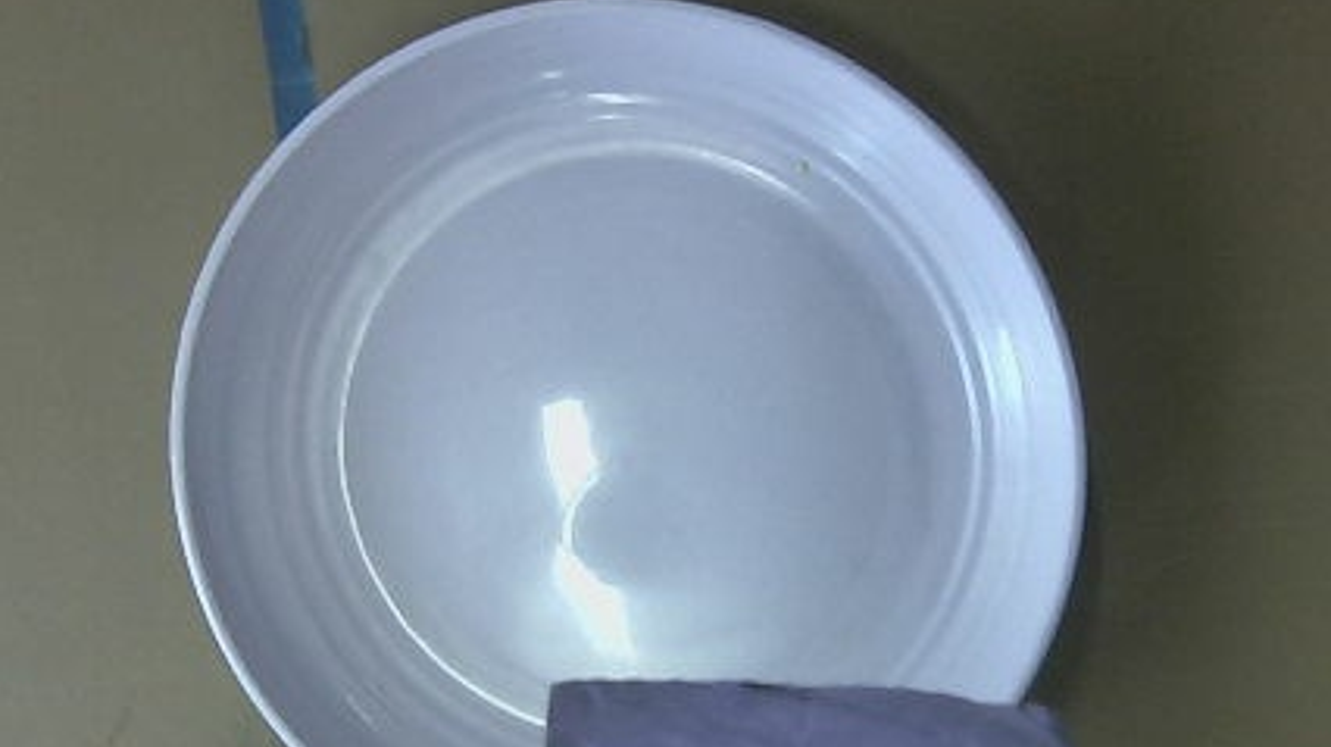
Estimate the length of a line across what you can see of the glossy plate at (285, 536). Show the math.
Actual size ≈ 19.7 cm
Edges: (195, 584), (1023, 241)
Apparent size = sqrt((1023 - 195)^2 + (584 - 241)^2) = 896 px
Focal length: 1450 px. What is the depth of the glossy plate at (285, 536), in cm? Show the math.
Depth = focal length * actual size / apparent size = 1450 * 19.7 / 896 = 31.9 cm
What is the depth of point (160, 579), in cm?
35.3
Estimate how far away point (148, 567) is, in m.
0.353
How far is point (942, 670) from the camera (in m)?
0.333
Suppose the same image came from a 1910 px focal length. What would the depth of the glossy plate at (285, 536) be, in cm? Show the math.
Depth = focal length * actual size / apparent size = 1910 * 19.7 / 896 = 42.0 cm
